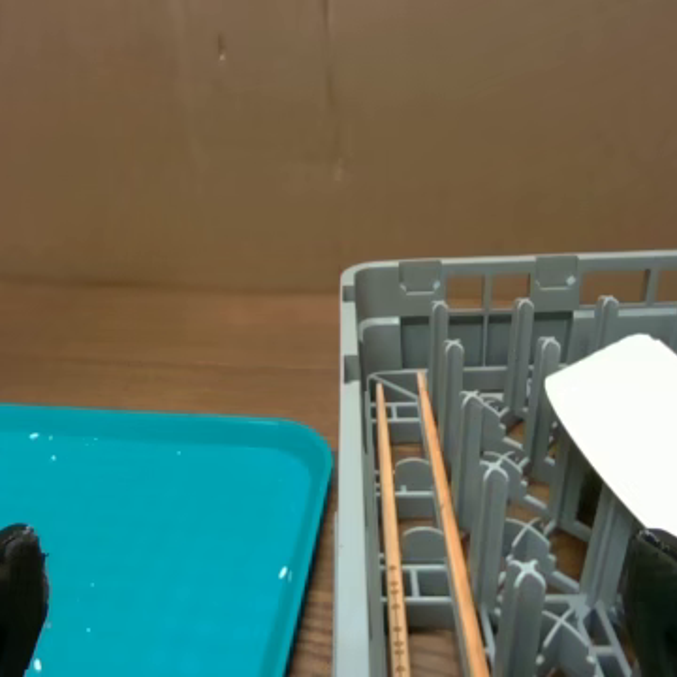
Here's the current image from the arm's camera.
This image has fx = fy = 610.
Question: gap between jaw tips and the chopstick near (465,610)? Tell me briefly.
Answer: I'd put it at 181 mm.

